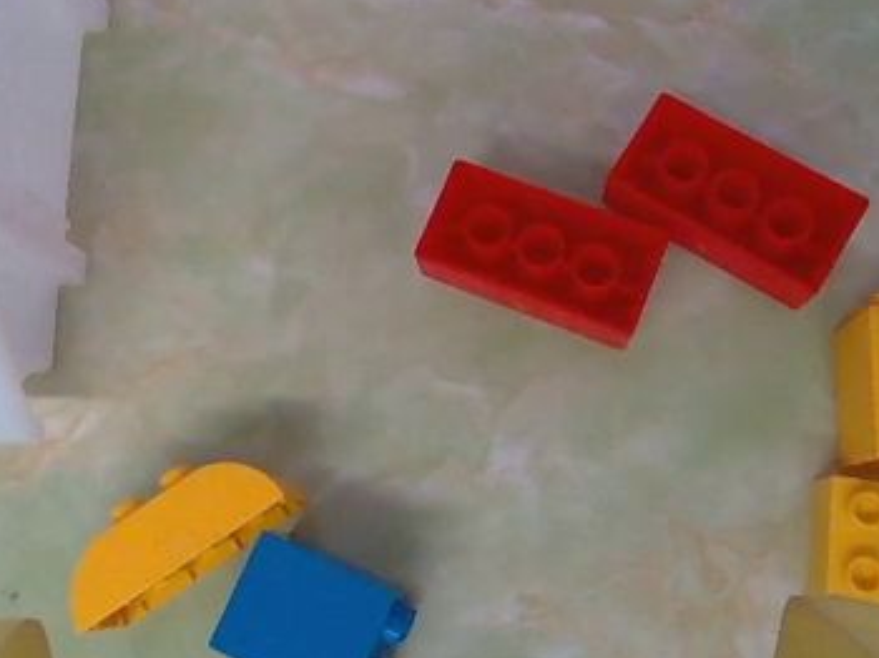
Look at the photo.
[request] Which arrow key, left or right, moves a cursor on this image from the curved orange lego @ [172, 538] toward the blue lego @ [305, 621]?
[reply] right
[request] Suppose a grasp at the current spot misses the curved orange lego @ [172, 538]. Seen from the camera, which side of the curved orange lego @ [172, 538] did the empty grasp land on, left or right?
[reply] right
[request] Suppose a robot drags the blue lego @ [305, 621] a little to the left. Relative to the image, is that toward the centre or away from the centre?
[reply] away from the centre
